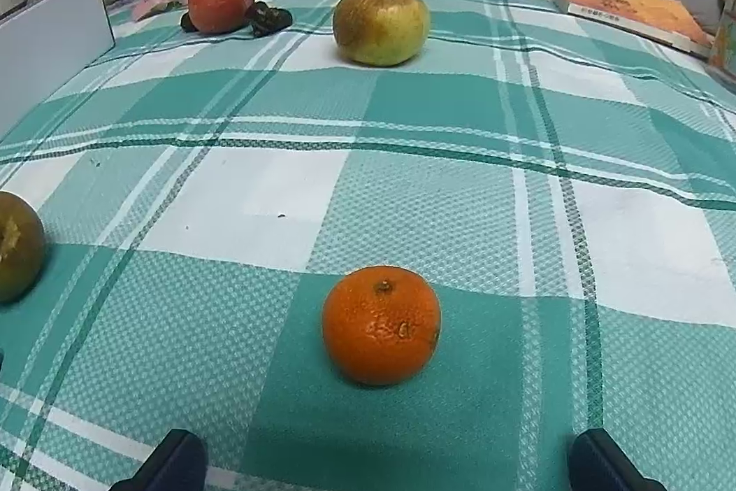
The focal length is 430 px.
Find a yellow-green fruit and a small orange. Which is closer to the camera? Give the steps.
Yellow-green fruit: at (380, 24), depth ≈ 22.0 cm
Small orange: at (380, 324), depth ≈ 10.6 cm
Depths: 10.6 < 22.0
Closer: small orange
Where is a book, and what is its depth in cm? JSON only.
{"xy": [630, 7], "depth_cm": 37.4}
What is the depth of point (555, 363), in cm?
12.4
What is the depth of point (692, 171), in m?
0.189
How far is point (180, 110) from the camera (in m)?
0.225
